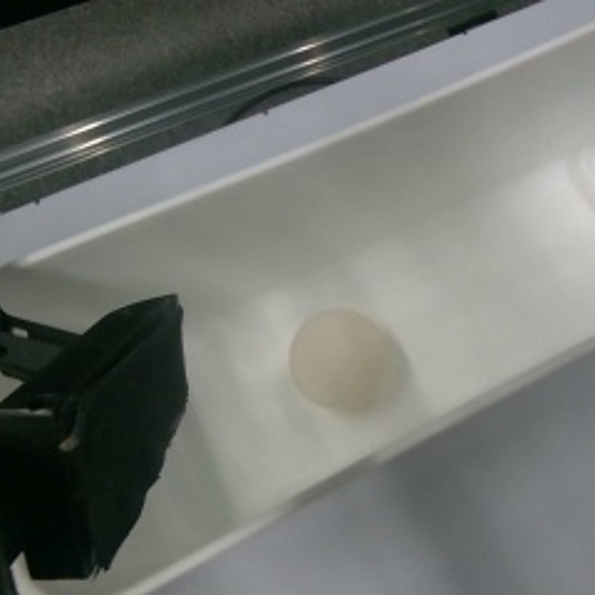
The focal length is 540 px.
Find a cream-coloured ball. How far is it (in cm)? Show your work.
Location: (340, 343)
Edges: (296, 338), (383, 381)
Span in pixels = √((383 - 296)² + (381 - 338)²) = 97 px
Physical span ≈ 4.3 cm
Depth = focal length × physical span / span in pixels = 540 × 4.3 / 97 = 23.9 cm
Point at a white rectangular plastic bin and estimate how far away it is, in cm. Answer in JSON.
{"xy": [581, 184], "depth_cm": 26.7}
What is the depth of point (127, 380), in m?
0.072
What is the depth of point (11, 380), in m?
0.152
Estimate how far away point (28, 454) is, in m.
0.061
